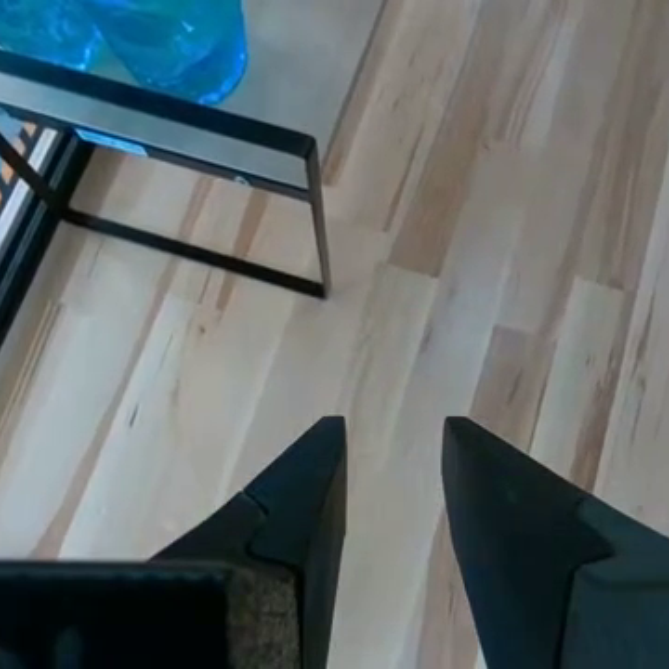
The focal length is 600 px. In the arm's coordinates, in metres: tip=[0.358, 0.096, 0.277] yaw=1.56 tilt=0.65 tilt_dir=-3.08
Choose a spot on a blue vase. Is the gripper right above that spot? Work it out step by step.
Blue vase: at (177, 38)
Spot straight below the gripper: (389, 502)
Gap right in the image ≈ -0.083 m
Gap up in the image ≈ 0.174 m
Image right, in the arm's axes = (cos(yaw), sin(yaw)) = (cos(1.56), sin(1.56)) = (0.011, 1.000)
Image up, in the arm's axes = (-sin(yaw), cos(yaw)) = (-1.000, 0.011)
Move = gap right × image right + gap up × image up = -0.083 × (0.011, 1.000) + 0.174 × (-1.000, 0.011) = (-0.175, -0.081) m
New position = tip + move = (0.358, 0.096) + (-0.175, -0.081) = (0.183, 0.015) m
Distance to move = √((-0.175)² + (-0.081)²) = 0.193 m
Lined up (within 0.02 m)? 0.193 ≥ 0.02, so no
